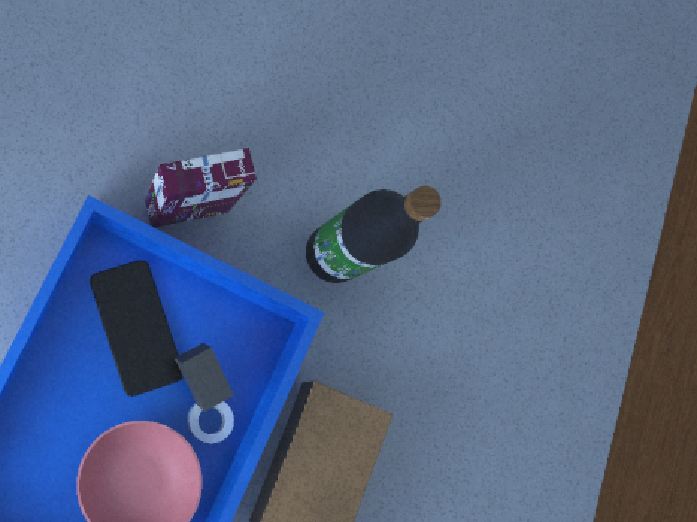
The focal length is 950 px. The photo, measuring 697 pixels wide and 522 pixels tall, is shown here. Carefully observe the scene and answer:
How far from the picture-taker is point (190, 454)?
1.060m

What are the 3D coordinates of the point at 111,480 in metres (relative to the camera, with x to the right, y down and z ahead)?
(-0.272, 0.253, 1.061)

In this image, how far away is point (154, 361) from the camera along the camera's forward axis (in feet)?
3.585

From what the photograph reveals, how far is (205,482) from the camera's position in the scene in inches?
43.19

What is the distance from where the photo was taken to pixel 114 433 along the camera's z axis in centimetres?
104.4

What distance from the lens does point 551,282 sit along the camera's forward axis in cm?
127.1

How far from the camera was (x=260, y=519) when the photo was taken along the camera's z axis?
3.477ft

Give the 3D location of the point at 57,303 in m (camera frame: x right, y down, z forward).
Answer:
(-0.339, 0.049, 1.077)

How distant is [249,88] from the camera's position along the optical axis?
1190 millimetres

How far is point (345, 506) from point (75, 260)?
425 mm

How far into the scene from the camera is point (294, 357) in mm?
1078

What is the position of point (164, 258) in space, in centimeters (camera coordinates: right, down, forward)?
(-22.0, -0.3, 112.2)

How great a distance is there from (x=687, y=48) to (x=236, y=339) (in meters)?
0.755

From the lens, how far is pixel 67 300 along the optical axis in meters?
1.082
